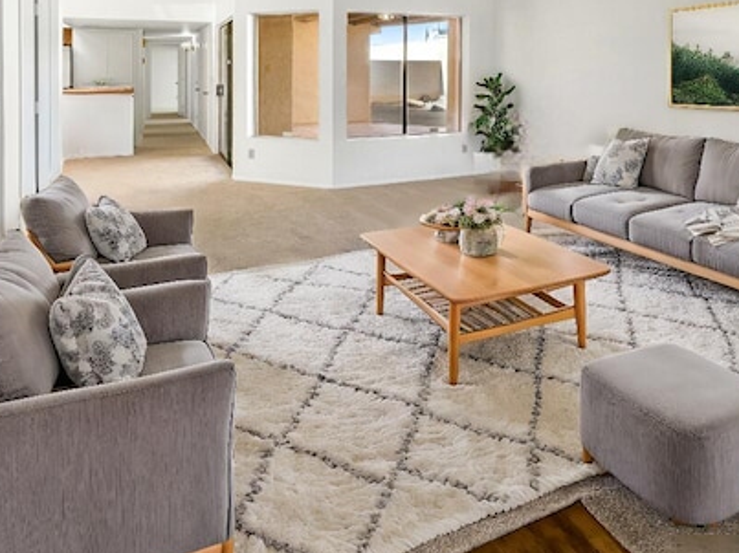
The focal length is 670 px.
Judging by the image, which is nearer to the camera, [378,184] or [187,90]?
[378,184]

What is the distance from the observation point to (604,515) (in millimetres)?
2098

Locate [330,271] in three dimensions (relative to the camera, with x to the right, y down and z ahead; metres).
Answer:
(-0.26, -0.04, 4.59)

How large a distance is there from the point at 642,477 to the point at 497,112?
21.2 feet

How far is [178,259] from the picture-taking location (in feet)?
9.90

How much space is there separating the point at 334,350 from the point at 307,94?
17.9 feet

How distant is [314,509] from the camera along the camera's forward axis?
212cm

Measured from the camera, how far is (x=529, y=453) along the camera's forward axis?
2.42 m

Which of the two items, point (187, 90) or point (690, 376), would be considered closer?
point (690, 376)

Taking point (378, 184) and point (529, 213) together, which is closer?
point (529, 213)

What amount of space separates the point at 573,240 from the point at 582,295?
2.17 meters

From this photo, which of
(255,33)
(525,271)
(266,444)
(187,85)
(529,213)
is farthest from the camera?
(187,85)

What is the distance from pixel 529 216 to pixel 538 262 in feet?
6.80

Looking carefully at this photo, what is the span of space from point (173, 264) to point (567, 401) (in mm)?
1805

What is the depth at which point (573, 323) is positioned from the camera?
3629mm

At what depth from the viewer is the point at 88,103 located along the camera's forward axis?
35.6ft

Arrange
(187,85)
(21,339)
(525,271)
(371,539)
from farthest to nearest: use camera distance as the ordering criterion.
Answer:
(187,85)
(525,271)
(371,539)
(21,339)

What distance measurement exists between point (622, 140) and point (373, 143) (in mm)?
3186

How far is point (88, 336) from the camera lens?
6.18 feet

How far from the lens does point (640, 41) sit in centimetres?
582

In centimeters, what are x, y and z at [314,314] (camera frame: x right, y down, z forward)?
(-31, 21, 380)

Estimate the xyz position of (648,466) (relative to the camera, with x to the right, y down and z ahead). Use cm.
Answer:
(84, 57, 202)

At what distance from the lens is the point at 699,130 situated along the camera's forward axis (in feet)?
17.4
